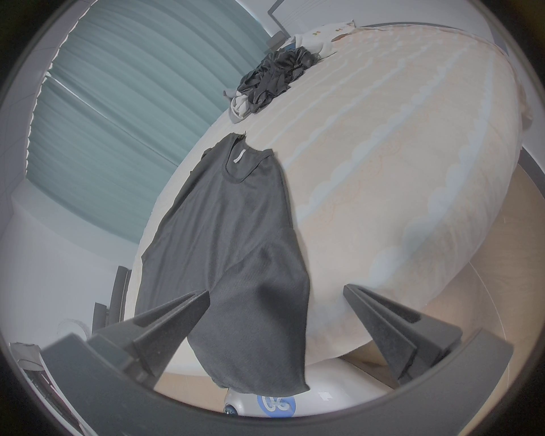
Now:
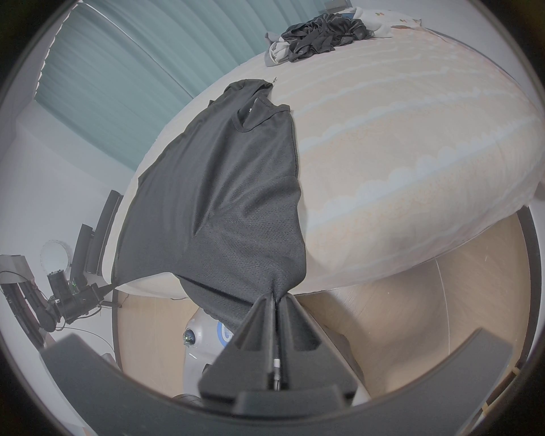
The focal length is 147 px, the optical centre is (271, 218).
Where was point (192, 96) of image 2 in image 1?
[177, 163]
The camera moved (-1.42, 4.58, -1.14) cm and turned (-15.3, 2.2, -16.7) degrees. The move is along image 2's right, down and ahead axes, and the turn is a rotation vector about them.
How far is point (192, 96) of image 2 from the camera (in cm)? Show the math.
Same point in image 1: (177, 163)
Lens distortion: too large to triangulate
Estimated depth ≈ 117.8 cm
